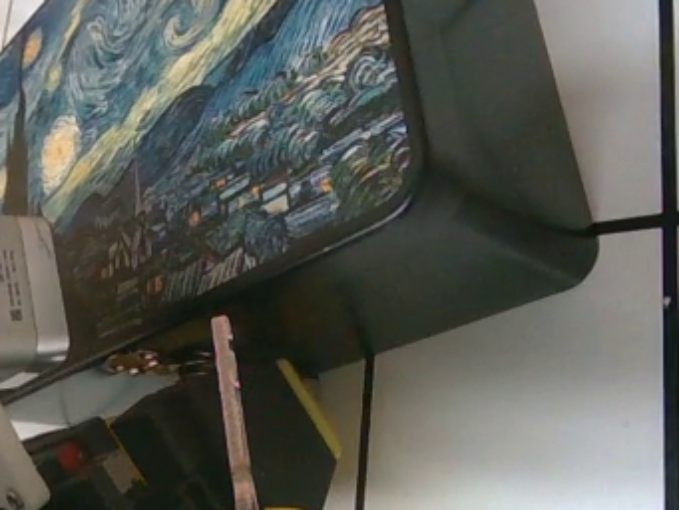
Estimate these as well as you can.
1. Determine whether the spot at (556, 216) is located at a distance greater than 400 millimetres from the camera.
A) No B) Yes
A)
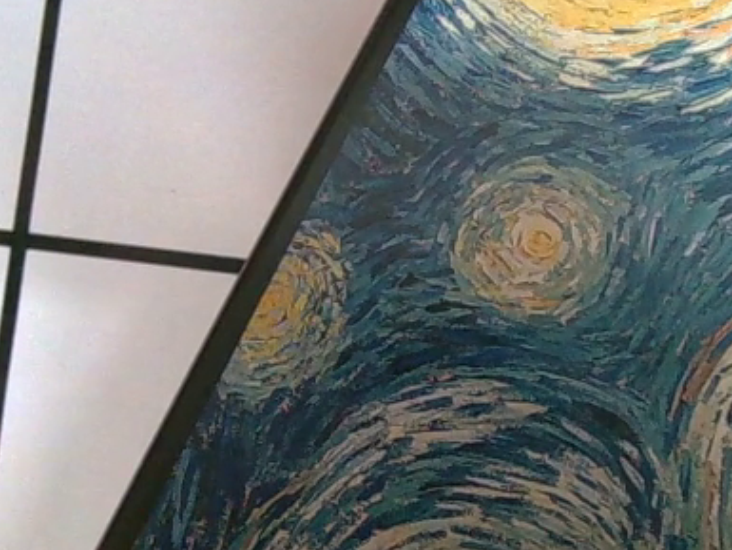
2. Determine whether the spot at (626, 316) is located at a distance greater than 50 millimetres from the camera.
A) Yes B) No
A)
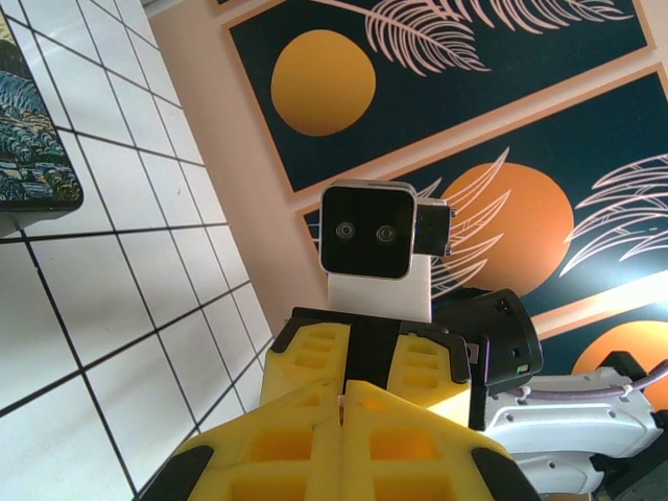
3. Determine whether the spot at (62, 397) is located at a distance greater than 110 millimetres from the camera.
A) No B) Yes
B)
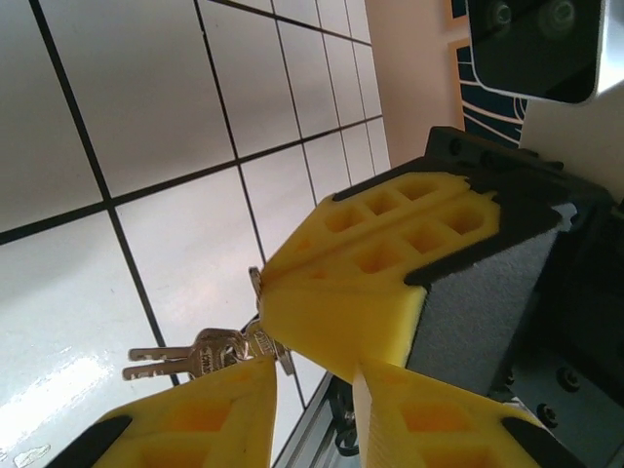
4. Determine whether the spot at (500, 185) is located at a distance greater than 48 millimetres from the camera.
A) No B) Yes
B)
